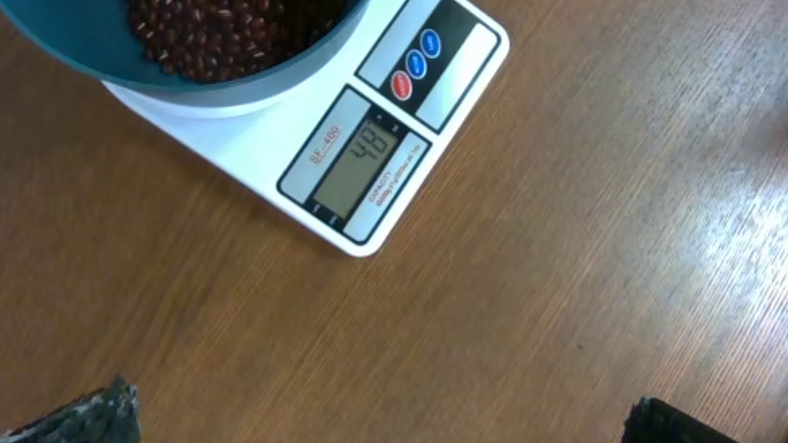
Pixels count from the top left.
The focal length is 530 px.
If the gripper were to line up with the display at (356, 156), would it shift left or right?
Left
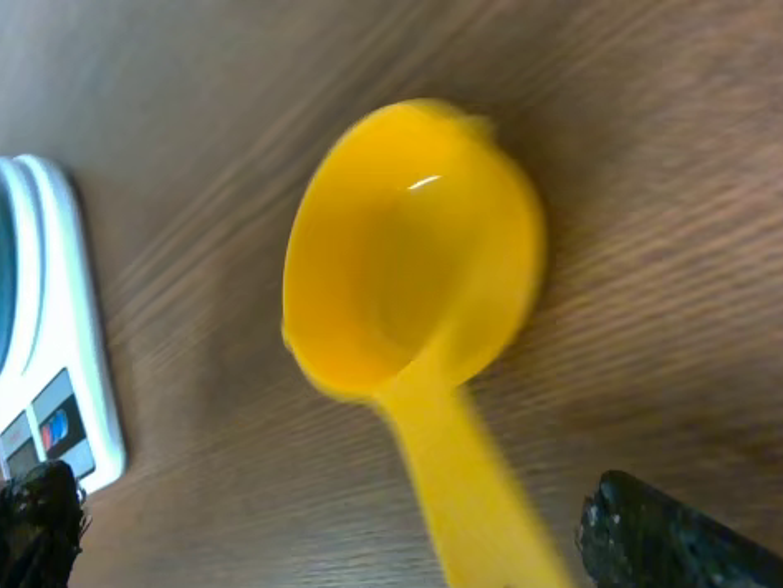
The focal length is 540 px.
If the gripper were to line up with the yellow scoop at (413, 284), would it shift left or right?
Right
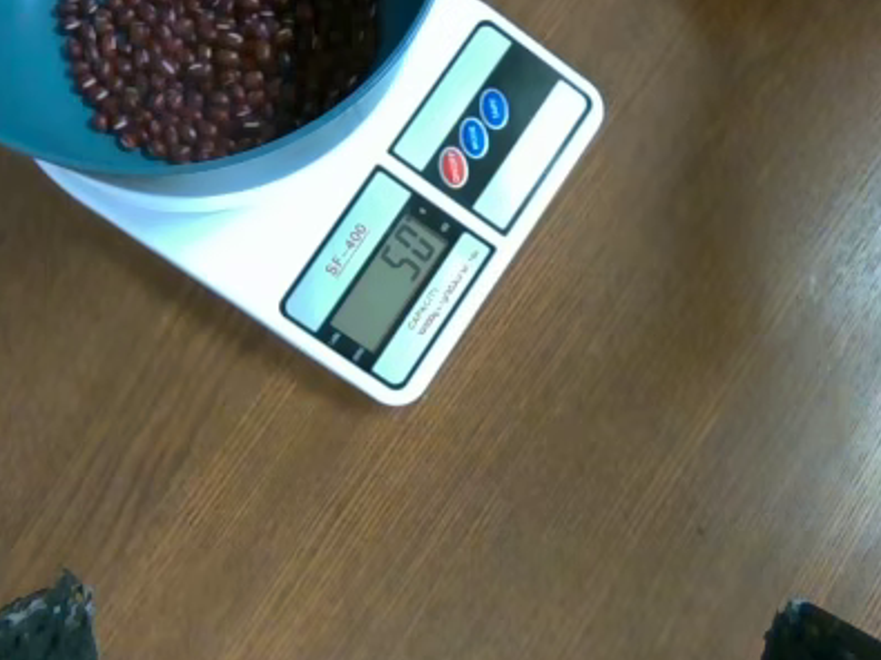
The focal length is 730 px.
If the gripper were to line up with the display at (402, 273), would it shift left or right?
Left
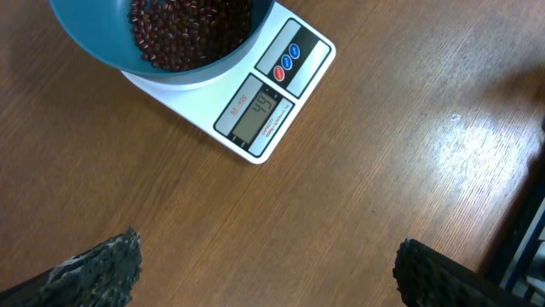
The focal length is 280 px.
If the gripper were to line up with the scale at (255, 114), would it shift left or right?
Left
